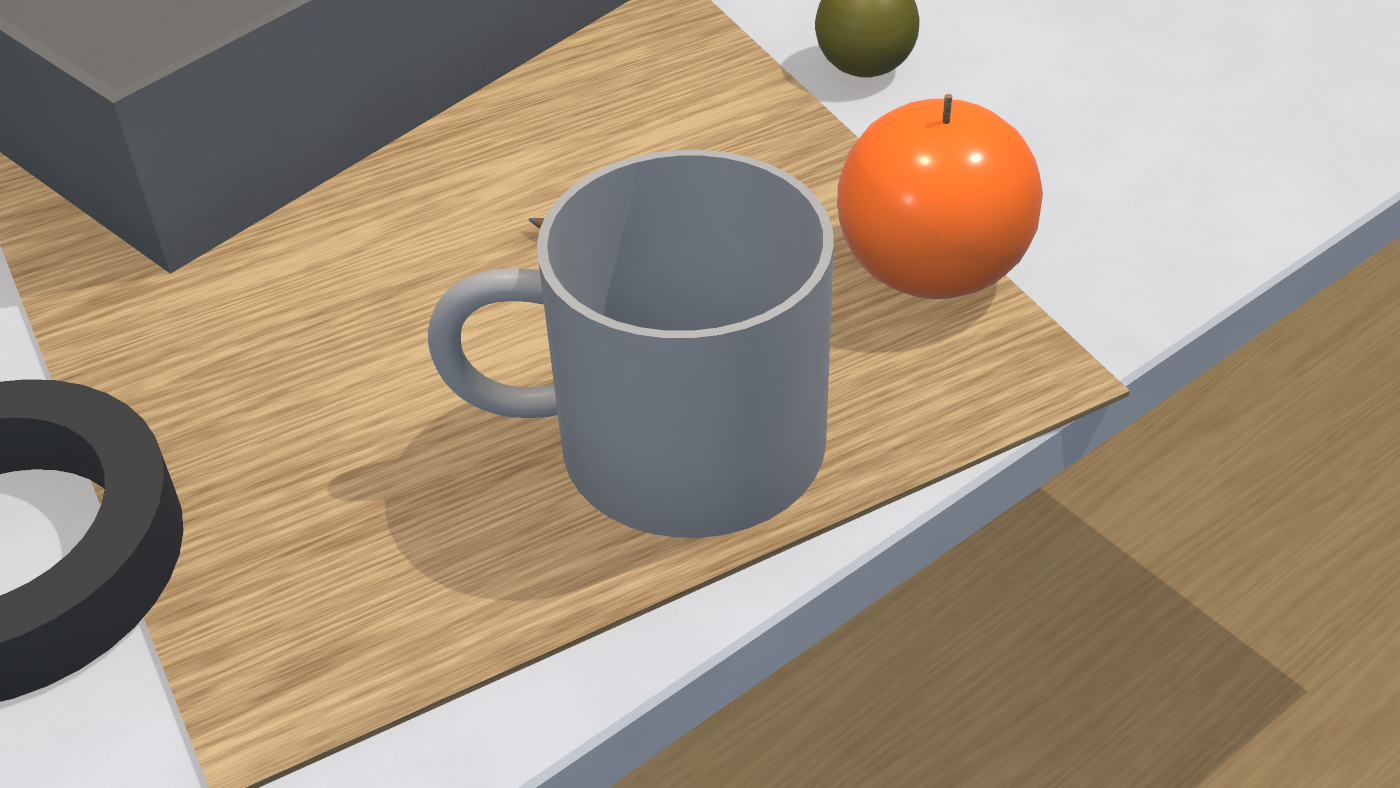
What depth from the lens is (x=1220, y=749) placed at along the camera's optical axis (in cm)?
133.4

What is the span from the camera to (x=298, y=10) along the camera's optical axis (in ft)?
1.94

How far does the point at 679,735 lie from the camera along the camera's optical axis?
48.5 cm

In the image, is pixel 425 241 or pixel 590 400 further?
pixel 425 241

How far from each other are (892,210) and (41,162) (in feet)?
1.09

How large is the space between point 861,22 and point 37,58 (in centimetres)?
30.9

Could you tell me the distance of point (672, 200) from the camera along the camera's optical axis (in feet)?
1.70

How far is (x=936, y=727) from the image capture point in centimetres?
135.7

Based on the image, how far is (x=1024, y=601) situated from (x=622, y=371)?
3.450 feet

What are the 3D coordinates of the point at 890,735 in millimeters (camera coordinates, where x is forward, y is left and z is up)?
(1352, -157, -282)

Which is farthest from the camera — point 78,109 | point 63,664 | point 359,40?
point 359,40

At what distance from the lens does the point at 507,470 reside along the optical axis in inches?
20.74

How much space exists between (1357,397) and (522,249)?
1.24m

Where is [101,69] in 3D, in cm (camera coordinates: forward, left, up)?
(69.5, 25.4, 13.8)

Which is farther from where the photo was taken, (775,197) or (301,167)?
(301,167)

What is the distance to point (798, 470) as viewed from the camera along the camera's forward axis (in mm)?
505

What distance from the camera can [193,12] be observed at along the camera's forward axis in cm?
72.6
